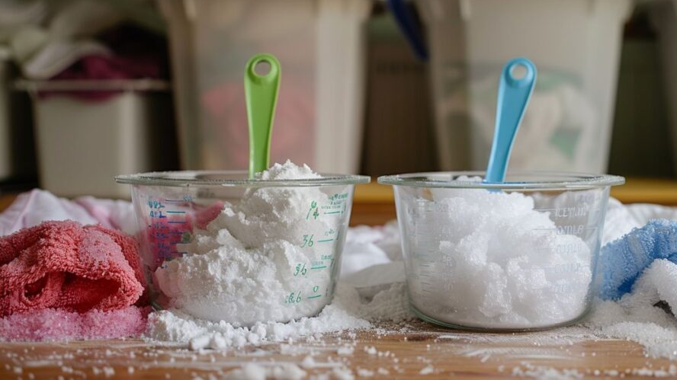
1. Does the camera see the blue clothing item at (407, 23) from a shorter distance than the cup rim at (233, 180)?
No
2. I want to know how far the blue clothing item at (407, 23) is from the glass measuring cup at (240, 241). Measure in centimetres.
About 72.4 cm
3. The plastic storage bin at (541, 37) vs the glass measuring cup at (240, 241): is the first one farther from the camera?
Yes
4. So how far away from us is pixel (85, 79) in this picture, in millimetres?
About 1401 mm
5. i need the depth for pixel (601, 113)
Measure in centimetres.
About 140.6 cm
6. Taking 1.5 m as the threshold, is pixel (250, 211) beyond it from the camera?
No
